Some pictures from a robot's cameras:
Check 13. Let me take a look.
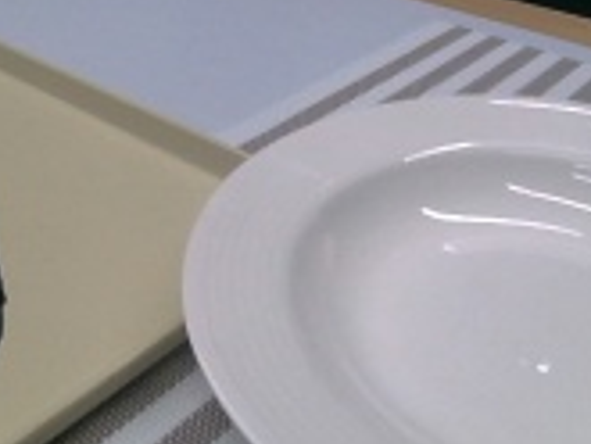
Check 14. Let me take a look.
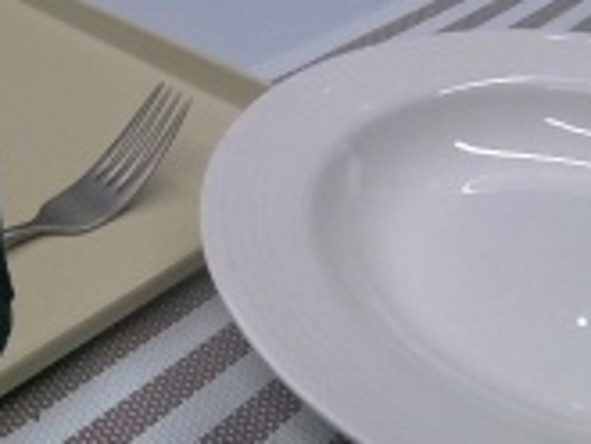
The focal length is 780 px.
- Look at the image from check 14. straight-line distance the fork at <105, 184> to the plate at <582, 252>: 15.4 cm.
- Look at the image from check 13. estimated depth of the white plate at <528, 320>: 24.6 cm.
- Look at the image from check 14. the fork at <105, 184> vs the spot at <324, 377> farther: The fork at <105, 184>.
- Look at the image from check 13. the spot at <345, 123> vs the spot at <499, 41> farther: The spot at <499, 41>.
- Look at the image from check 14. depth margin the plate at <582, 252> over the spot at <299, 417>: 3.9 cm.
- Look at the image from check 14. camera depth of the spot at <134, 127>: 27.8 cm.
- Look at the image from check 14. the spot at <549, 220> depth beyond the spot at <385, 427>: 9.4 cm.
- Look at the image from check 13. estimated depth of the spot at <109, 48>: 42.7 cm.
